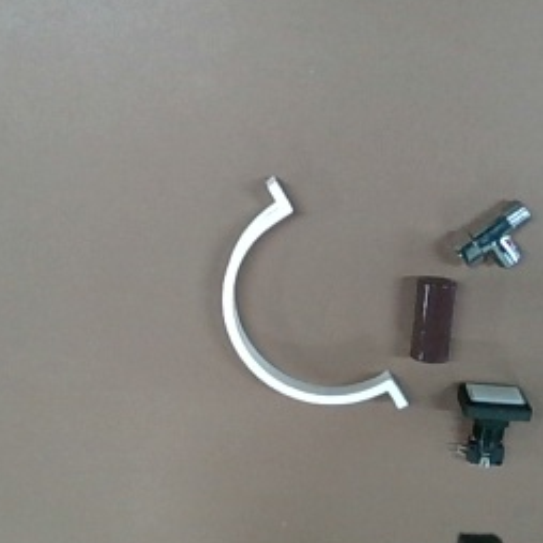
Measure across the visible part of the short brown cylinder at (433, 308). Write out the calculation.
Physical size ≈ 6.4 cm
Endpoints: (430, 362), (436, 277)
Size in the image = √((436 - 430)² + (362 - 277)²) = 85 px
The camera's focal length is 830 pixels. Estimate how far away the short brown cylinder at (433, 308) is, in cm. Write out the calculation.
Depth = focal length · physical size / size in the image = 830 · 6.4 / 85 = 62.5 cm
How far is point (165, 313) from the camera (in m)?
0.643
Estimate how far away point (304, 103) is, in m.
0.609
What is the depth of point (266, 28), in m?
0.600
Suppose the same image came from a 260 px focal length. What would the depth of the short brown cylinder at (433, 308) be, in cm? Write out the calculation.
Depth = focal length · physical size / size in the image = 260 · 6.4 / 85 = 19.6 cm
